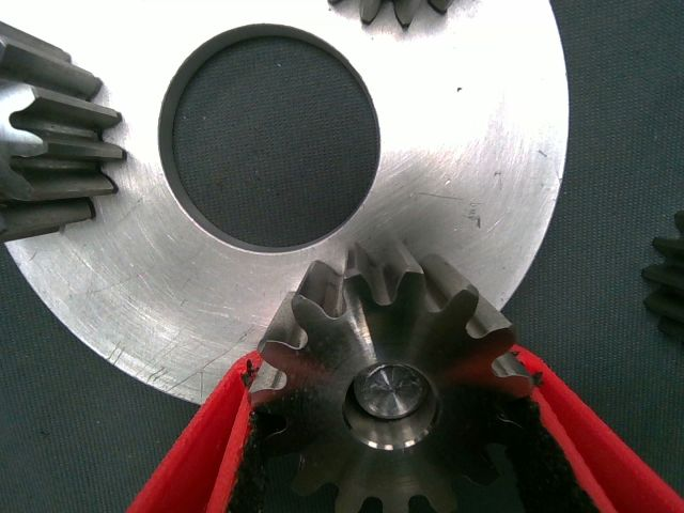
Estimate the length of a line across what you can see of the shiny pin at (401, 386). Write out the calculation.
Actual size ≈ 1.3 cm
Edges: (360, 405), (424, 377)
Size in the image = √((424 − 360)² + (405 − 377)²) = 70 px
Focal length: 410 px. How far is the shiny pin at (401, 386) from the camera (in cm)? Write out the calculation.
Depth = focal length × actual size / size in the image = 410 × 1.3 / 70 = 7.6 cm
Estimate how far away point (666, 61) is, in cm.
10.2
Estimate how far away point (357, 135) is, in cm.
10.3
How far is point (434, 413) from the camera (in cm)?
7.2
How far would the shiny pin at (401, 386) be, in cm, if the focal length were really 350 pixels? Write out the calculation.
Depth = focal length × actual size / size in the image = 350 × 1.3 / 70 = 6.5 cm
